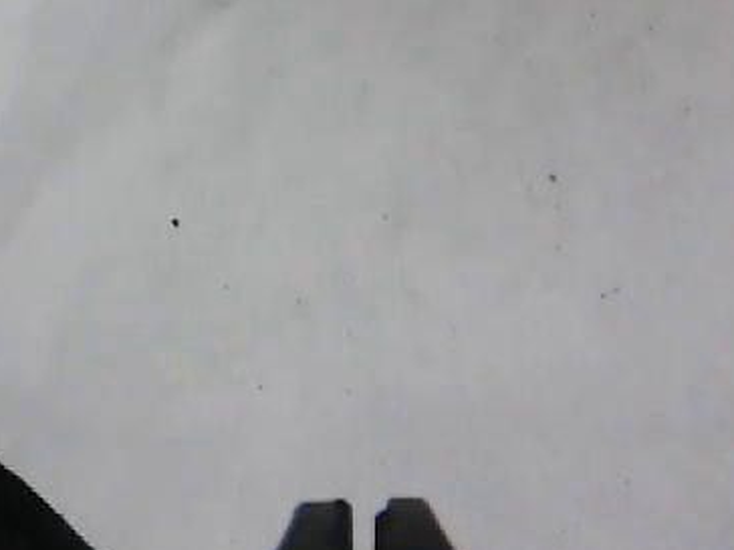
> ok so point (581, 256) and point (3, 393), which one is further away from the camera in this shot
Point (3, 393).
> Given 20 cm, is point (93, 508) nearer the camera than that?
No
> Camera-wise, point (495, 506) or point (107, 214), which is closer?
It's point (495, 506).
> What depth does the camera see point (612, 438) at?
The camera is 24.0 cm from point (612, 438).
> I'd like the distance from the camera to point (315, 522).
About 10.6 cm from the camera.
> What is the distance between point (3, 393) and point (495, 506), measured point to point?
23.1 cm or so.
